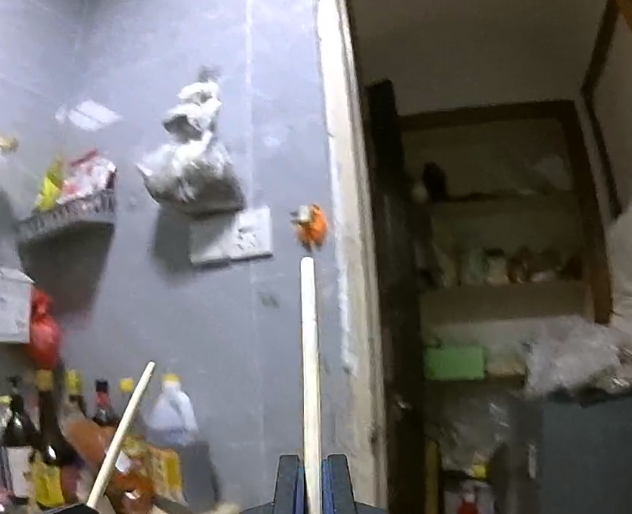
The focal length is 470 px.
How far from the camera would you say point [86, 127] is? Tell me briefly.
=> It's about 1.080m away.
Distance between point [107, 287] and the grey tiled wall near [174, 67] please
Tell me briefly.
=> 0.535m
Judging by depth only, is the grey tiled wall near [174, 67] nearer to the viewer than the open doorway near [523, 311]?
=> yep
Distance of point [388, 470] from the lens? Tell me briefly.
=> Maybe 0.772m.
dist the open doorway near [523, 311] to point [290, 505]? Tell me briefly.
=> Estimated: 1.998m.
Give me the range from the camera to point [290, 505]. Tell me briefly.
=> Looks like 0.091m.
